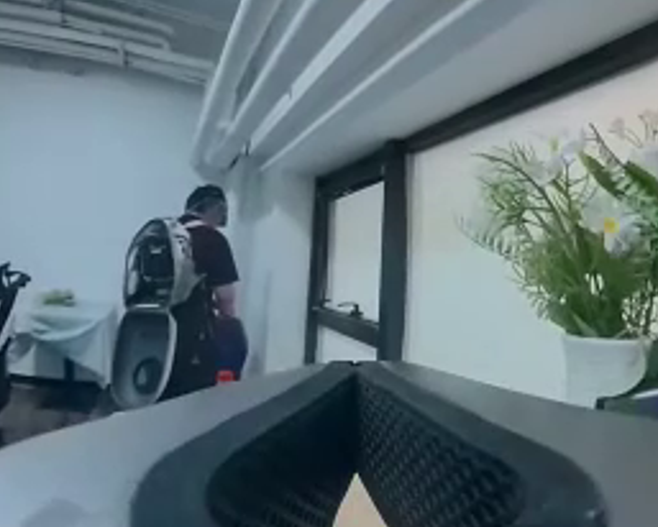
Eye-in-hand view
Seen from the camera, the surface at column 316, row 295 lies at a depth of two hundred forty-six centimetres.
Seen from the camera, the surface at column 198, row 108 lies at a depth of three hundred thirteen centimetres.
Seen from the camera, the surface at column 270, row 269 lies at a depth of two hundred forty-four centimetres.
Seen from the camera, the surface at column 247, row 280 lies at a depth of two hundred eighty-seven centimetres.
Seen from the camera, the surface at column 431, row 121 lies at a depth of one hundred forty-one centimetres.
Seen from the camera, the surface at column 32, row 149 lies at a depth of two hundred fifty-seven centimetres.
